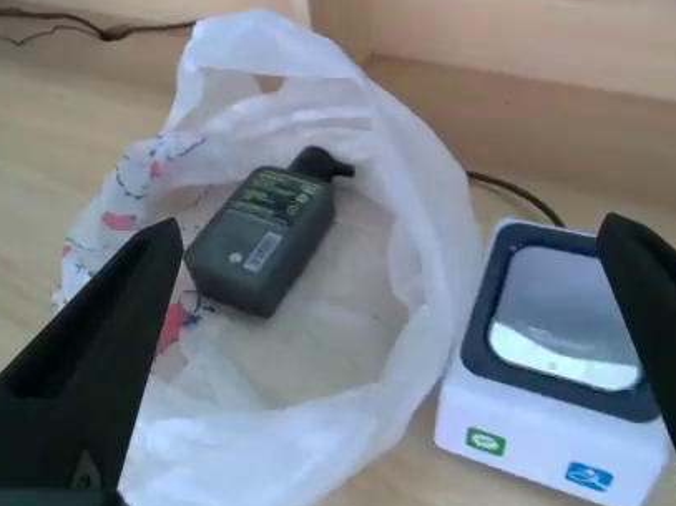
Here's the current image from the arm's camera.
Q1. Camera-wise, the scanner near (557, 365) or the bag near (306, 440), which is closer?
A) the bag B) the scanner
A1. A) the bag

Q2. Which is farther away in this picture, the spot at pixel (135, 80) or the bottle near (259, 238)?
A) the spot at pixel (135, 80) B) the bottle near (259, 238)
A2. A) the spot at pixel (135, 80)

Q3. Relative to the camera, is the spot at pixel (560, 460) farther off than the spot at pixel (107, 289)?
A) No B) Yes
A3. B) Yes

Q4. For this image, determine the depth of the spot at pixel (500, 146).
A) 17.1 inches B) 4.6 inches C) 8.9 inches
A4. A) 17.1 inches

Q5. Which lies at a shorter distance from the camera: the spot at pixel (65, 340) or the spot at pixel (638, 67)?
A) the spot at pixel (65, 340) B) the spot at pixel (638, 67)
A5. A) the spot at pixel (65, 340)

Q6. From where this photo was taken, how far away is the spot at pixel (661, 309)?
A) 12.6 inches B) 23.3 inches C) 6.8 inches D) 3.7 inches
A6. D) 3.7 inches

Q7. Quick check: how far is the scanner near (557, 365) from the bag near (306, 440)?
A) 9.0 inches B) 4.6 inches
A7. B) 4.6 inches

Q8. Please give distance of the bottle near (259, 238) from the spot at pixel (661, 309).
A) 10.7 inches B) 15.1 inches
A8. A) 10.7 inches

